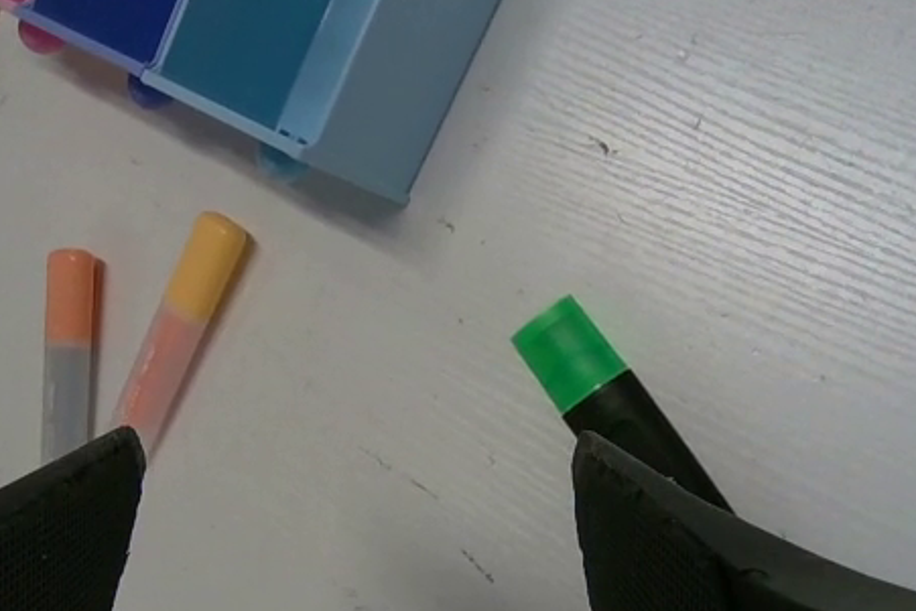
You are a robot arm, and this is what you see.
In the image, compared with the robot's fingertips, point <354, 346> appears higher.
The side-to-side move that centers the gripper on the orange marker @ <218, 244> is 6.5cm to the left.
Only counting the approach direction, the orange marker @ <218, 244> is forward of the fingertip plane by 16.0cm.
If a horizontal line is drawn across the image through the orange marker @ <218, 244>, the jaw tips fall below it.
